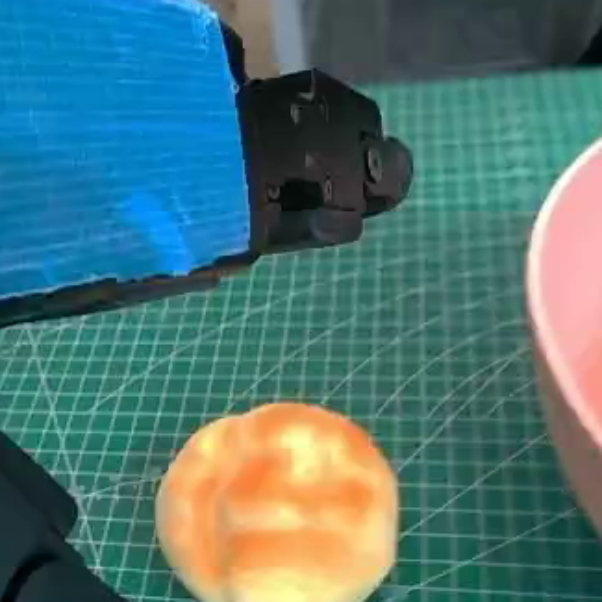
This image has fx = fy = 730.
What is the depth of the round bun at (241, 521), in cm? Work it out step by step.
Actual span ≈ 7.5 cm
Edges: (156, 521), (397, 521)
Apparent span = 397 − 156 = 241 px
Distance from the camera = focal length × actual span ÷ apparent span = 730 × 7.5 ÷ 241 = 22.7 cm
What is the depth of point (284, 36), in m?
1.421
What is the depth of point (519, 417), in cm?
27.6
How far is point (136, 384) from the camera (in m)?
0.315
